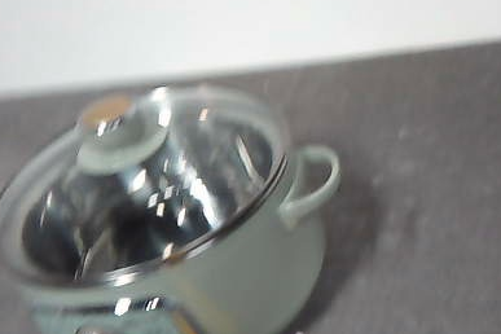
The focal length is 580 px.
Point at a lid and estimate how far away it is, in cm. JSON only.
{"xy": [188, 184], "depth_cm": 52.2}
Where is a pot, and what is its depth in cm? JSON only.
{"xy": [158, 238], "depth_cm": 54.6}
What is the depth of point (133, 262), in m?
0.53
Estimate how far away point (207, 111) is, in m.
0.49
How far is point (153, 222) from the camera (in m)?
0.54
